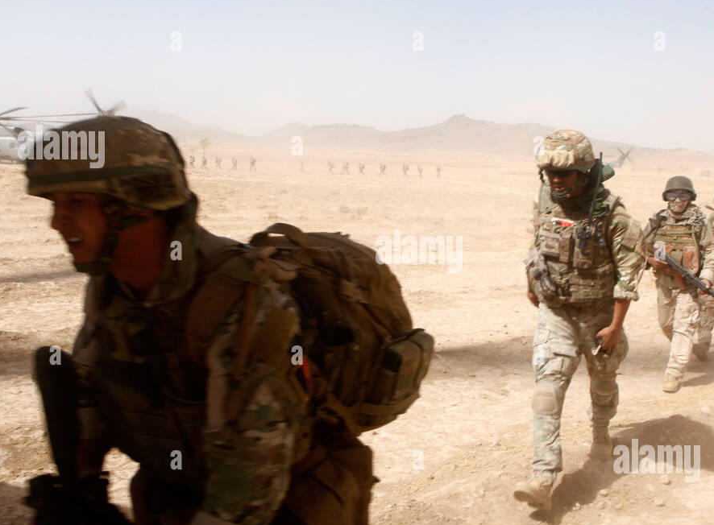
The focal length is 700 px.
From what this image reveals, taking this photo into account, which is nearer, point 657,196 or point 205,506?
point 205,506

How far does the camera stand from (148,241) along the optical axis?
1.93 metres

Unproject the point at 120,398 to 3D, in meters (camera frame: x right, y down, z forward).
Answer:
(-0.68, 0.39, 2.07)

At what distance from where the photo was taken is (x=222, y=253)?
1915 millimetres

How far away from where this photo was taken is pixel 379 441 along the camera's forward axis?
5347 mm

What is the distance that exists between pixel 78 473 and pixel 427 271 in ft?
36.0

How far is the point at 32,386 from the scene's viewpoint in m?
6.26

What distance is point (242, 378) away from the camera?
174 cm

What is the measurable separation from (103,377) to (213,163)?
46169mm

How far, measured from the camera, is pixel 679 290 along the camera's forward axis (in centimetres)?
721

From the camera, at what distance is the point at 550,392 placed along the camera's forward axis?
13.6 feet

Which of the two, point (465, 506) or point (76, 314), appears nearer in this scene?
point (465, 506)

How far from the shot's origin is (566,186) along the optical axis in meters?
4.21

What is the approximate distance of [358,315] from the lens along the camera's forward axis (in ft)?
7.14

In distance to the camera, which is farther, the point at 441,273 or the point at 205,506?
the point at 441,273

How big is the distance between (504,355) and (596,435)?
2844 millimetres

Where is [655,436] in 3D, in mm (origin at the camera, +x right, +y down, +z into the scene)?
(2276, 1331, 5114)

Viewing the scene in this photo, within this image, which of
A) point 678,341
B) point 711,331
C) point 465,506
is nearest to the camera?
point 465,506

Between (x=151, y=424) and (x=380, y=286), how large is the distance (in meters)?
0.80

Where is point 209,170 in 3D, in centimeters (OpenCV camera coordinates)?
(-737, -462, 3619)

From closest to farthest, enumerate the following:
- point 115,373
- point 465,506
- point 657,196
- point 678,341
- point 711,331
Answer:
point 115,373, point 465,506, point 678,341, point 711,331, point 657,196

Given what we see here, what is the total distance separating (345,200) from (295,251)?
23.3 m

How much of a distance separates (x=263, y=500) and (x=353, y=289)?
68 centimetres
